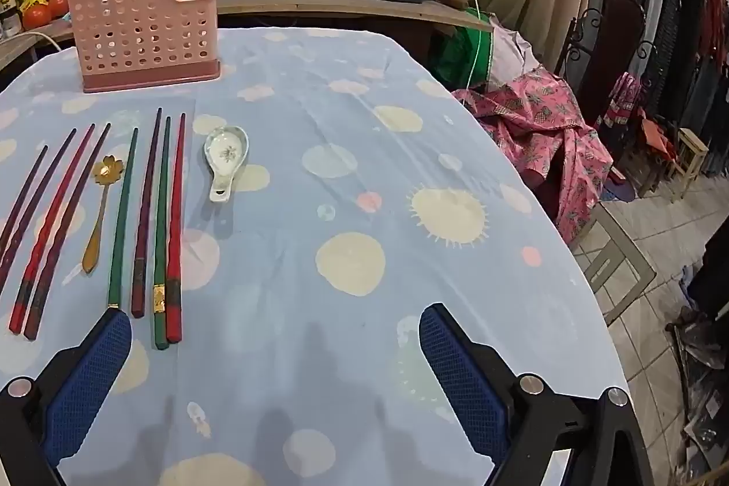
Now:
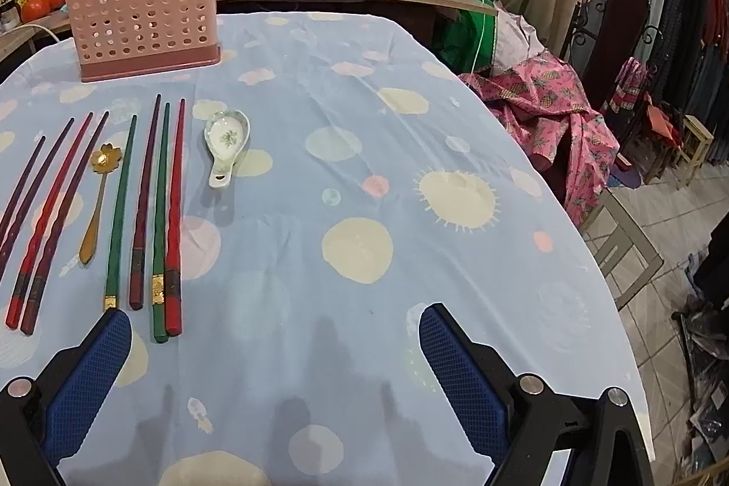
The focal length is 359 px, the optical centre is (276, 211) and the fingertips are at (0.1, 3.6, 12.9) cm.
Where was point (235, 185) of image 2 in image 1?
[234, 199]
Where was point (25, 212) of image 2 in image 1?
[28, 220]
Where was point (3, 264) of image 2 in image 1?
[6, 271]
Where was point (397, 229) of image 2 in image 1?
[389, 244]
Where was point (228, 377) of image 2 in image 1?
[224, 386]
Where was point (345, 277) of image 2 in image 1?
[338, 289]
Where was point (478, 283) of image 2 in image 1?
[468, 296]
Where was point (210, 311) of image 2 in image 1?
[208, 322]
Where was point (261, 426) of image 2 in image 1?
[255, 432]
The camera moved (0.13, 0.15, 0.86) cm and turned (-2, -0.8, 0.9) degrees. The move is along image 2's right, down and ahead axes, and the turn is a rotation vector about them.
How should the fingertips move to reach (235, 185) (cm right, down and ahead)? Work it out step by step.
Same point in image 1: (234, 199)
Lens distortion: small
With the camera's turn undone = (234, 199) rotated by (2, 0.8, -0.9) degrees = (239, 187)
Shift in x = 239 − 235 = 4 px, too small to triangulate
Depth ≈ 25.2 cm
Right of the camera = (x − centre x) × depth ÷ focal length = (235 − 276) × 25.2 ÷ 359 = -2.9 cm
Down from the camera = (y − centre y) × depth ÷ focal length = (185 − 211) × 25.2 ÷ 359 = -1.8 cm
From the fingertips = (right, down, depth) − fingertips = (-2.9, -1.8, 25.2) − (0.1, 3.6, 12.9) = (-3.0, -5.4, 12.3) cm
Would closing now pinch that exact spot? no
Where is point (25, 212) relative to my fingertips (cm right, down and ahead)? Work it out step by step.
Same point in image 1: (28, 220)
Lens distortion: large, but it has little effect on this depth
With the camera's turn undone = (28, 220) rotated by (2, 0.8, -0.9) degrees = (36, 211)
Shift in x = 36 − 25 = 11 px
Pixels from centre = 36 − 276 = -240 px
Depth = (focal length × move right − pixels from centre × move ahead) ÷ shift = (359 × 0.13 − (-240) × 0.86) ÷ 11 = (46.67 − (-206.4)) ÷ 11 = 253.07 ÷ 11 = 23.0 cm
Right of the camera ≈ -19.6 cm
Down from the camera ≈ 0.0 cm
From the fingertips = (right, down, depth) − fingertips = (-19.6, 0.0, 23.0) − (0.1, 3.6, 12.9) = (-19.7, -3.6, 10.1) cm
Would closing now pinch that exact spot? no
